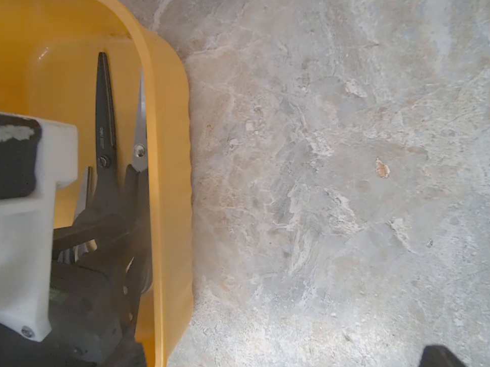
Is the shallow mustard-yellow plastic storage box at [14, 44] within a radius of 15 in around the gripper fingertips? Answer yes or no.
Yes.
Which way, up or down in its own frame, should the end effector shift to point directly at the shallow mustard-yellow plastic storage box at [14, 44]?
Up.
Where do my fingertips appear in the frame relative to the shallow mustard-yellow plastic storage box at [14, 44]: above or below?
Below.
